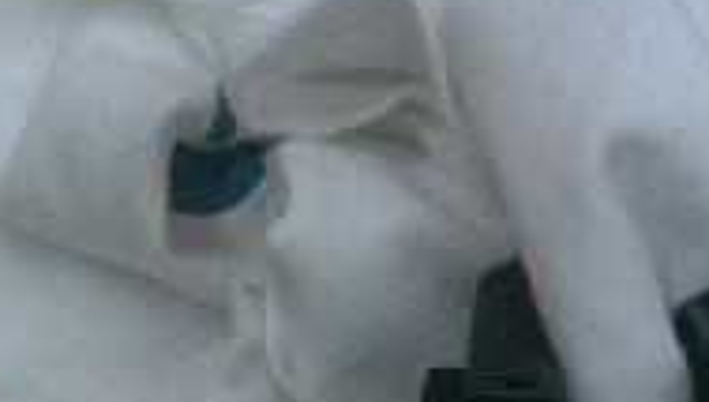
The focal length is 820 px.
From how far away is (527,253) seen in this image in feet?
0.275

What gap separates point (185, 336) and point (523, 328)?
2.15 inches

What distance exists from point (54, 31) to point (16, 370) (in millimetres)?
67

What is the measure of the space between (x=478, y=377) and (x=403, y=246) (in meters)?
0.025

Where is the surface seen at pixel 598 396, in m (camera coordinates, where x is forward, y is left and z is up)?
(0.076, -0.024, -0.019)

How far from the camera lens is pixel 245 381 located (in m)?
0.108

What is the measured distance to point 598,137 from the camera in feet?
0.266

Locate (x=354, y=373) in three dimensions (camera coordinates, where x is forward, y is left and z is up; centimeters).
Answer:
(9.8, 0.0, -2.1)

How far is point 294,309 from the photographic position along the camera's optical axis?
0.099 metres

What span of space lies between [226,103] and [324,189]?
27 mm

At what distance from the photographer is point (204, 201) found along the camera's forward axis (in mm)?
122

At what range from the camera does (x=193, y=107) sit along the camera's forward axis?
4.67 inches

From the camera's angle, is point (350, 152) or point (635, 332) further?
point (350, 152)

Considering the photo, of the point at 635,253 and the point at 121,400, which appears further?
the point at 121,400

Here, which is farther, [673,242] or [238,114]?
[238,114]

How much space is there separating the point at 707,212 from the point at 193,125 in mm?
70

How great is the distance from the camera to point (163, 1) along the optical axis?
151mm

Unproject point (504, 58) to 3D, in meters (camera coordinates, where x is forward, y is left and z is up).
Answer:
(0.087, -0.016, 0.015)

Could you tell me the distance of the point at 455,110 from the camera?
94 millimetres

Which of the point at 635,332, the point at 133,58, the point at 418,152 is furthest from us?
the point at 133,58

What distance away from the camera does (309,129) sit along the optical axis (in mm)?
112

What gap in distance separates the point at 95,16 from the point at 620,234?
0.107m

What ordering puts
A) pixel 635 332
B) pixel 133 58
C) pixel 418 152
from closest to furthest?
pixel 635 332 < pixel 418 152 < pixel 133 58
